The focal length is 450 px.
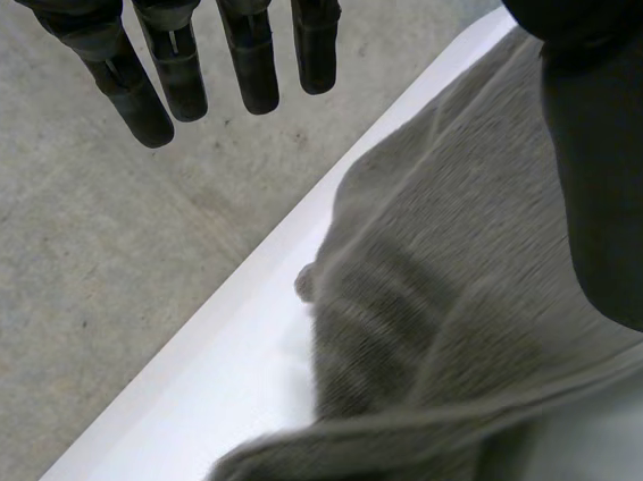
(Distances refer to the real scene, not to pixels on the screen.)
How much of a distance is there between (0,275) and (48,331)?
0.090 metres

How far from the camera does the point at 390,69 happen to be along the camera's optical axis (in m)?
0.808

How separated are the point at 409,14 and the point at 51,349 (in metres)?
0.802

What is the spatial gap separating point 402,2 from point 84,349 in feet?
2.562

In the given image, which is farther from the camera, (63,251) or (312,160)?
(312,160)

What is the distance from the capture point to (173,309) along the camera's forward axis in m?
0.641

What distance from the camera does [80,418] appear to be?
586 mm

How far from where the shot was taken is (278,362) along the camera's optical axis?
42.1 centimetres

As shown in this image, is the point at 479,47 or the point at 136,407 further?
the point at 479,47

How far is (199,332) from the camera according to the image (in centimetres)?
58.7

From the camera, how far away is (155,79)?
633mm

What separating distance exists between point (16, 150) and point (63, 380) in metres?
0.301

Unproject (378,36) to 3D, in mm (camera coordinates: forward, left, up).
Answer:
(797, -103, 365)

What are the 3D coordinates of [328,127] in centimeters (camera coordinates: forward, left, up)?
(75.4, -1.3, 19.0)

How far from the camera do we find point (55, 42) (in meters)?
0.580

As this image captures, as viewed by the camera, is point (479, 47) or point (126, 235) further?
point (479, 47)

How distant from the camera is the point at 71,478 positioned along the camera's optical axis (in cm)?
50.8

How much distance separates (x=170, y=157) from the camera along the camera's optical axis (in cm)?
64.2

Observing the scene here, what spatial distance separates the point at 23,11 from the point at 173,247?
352mm

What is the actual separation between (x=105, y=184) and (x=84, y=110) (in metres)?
0.100

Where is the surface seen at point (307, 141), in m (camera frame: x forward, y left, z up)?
(0.736, 0.023, 0.163)
